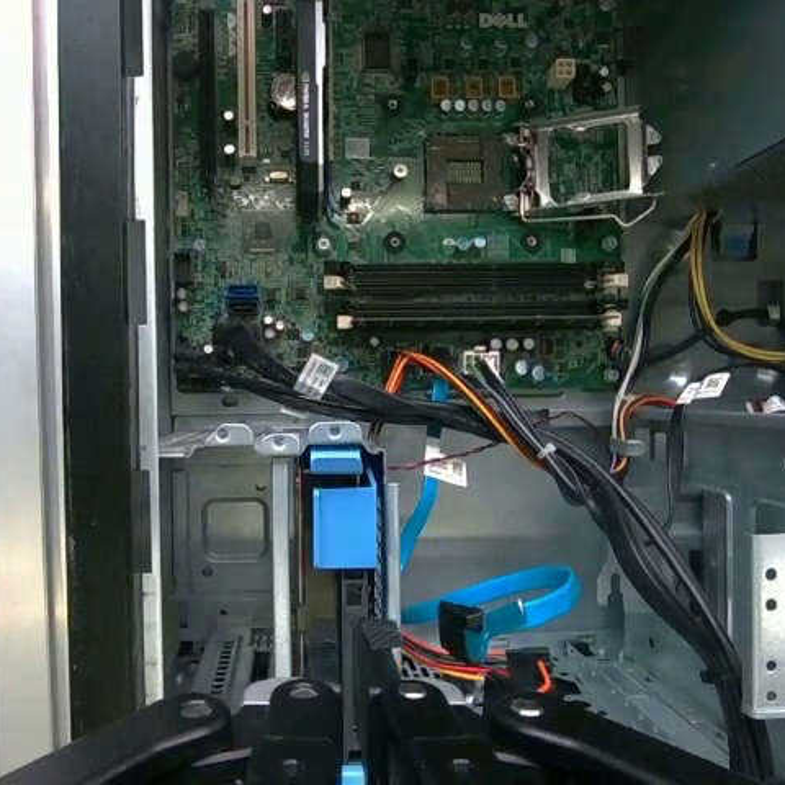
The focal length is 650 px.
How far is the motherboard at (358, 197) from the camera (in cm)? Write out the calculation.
Physical size: about 21.9 cm
Opposite edges: (174, 197), (592, 197)
Apparent size = 592 - 174 = 418 px
Depth = focal length * physical size / apparent size = 650 * 21.9 / 418 = 34.1 cm
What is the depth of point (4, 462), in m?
0.367
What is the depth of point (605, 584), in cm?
31.2
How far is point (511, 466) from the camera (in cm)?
37.2
